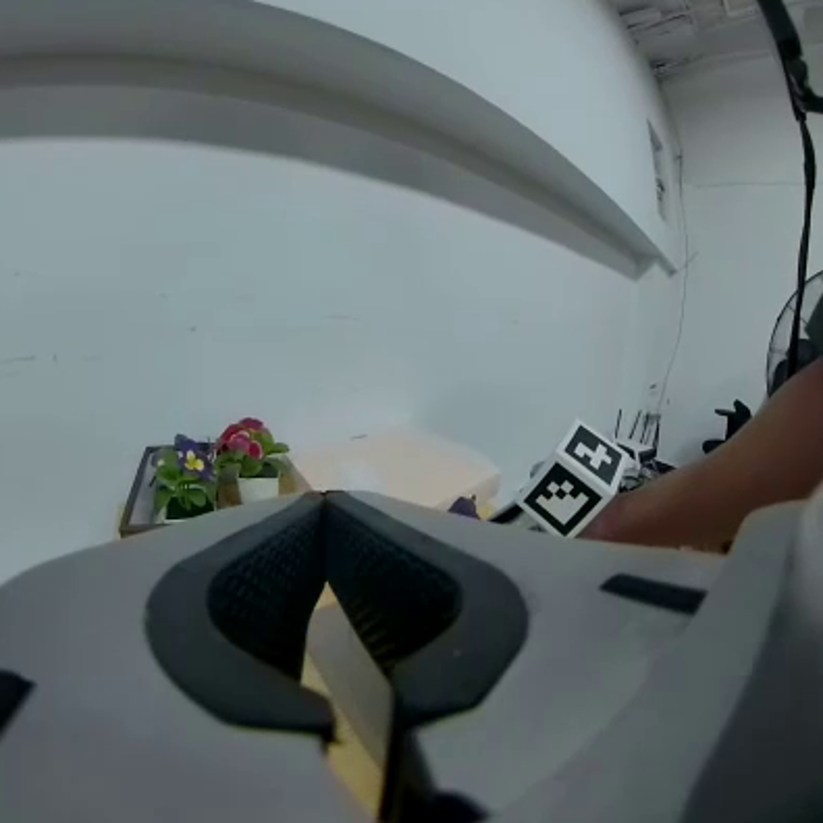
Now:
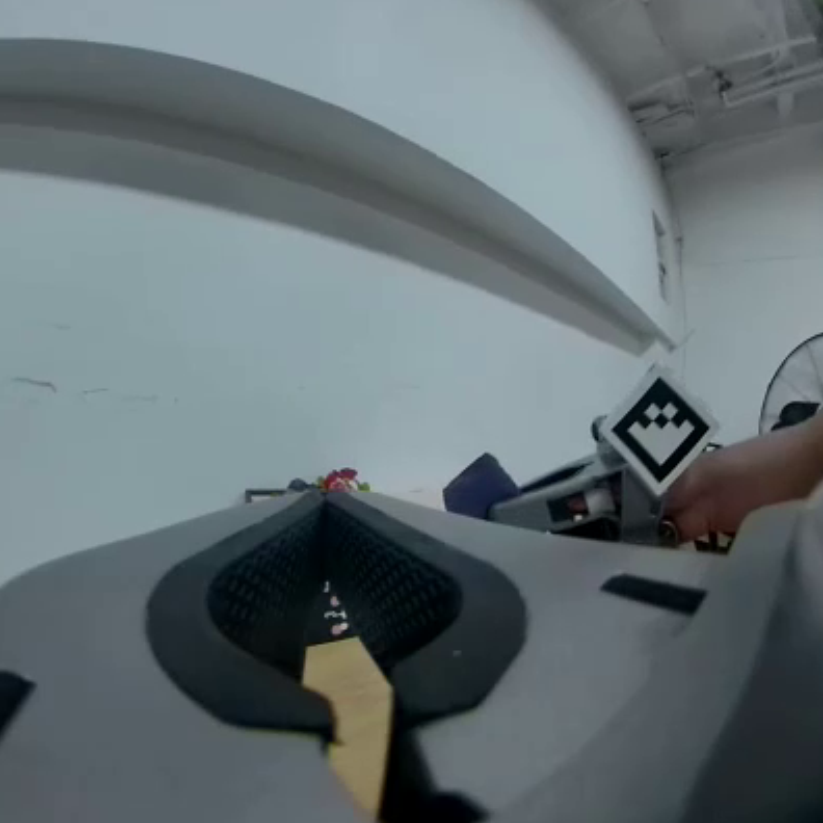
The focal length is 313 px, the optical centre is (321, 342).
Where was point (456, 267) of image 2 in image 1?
[387, 167]
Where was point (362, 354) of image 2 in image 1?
[262, 281]
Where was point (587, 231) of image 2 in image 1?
[561, 122]
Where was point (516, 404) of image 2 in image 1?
[482, 331]
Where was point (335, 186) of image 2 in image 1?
[211, 85]
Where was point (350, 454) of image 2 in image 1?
[262, 399]
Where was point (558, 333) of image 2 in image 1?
[535, 248]
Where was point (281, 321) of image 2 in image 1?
[152, 252]
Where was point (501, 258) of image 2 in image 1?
[454, 157]
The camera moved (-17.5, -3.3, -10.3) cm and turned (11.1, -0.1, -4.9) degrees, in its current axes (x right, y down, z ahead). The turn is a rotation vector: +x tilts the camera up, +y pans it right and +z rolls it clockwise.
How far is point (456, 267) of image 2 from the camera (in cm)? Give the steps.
In image 1: (387, 167)
Lens distortion: too large to triangulate
Estimated depth: about 72.9 cm
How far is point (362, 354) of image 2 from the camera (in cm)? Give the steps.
In image 1: (262, 281)
Lens distortion: small
Corrected for the turn = (262, 281) rotated by (-11.1, 0.1, 4.9) degrees = (266, 338)
Shift in x = 266 - 362 = -96 px
Pixels from centre = 266 - 321 = -55 px
Depth = (focal length * move right - pixels from centre * move ahead) / shift = (313 * (-17.5) - (-55) * (-10.3)) / (-96) = (-5477.5 - 566.5) / (-96) = -6044 / (-96) = 63.0 cm
